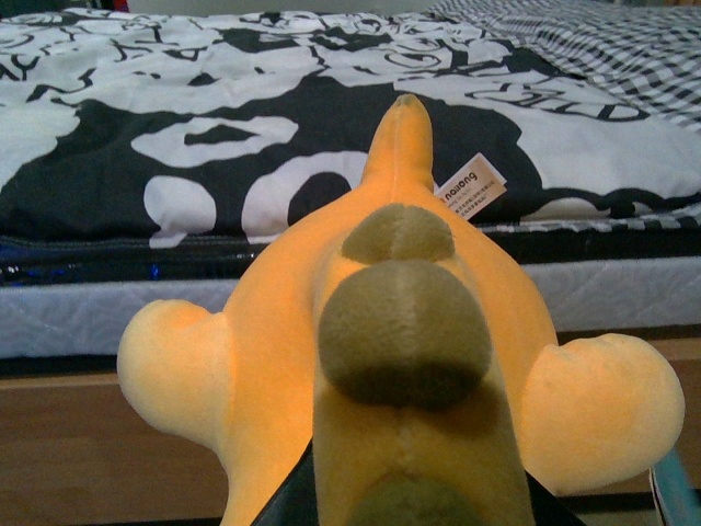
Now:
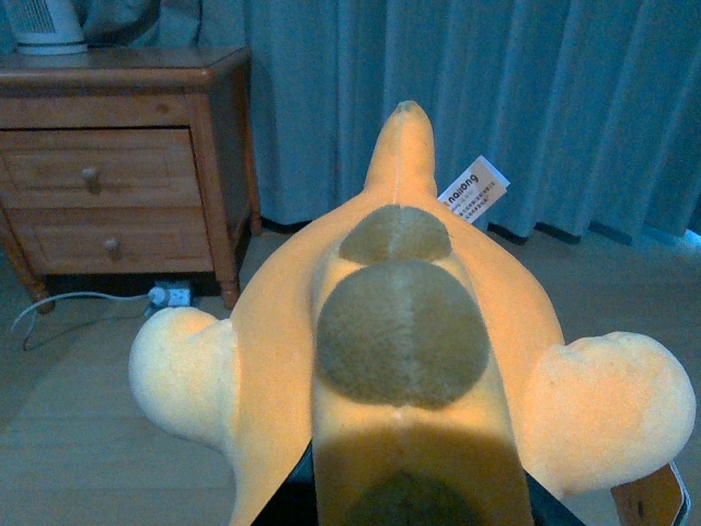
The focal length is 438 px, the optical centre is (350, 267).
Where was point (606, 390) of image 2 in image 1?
moved
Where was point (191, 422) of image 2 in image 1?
moved
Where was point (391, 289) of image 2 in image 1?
moved
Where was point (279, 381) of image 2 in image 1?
moved
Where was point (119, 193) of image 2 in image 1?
hidden
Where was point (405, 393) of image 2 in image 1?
moved
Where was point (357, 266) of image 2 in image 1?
moved
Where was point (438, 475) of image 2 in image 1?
on the gripper
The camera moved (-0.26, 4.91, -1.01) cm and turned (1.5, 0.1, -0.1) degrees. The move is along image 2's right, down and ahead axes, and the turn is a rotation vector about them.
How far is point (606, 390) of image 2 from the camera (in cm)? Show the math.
Match in image 1: it moved, so can't triangulate
Depth ≈ 11.4 cm
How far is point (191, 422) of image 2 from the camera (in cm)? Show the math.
Match in image 1: it moved, so can't triangulate
Depth ≈ 12.9 cm
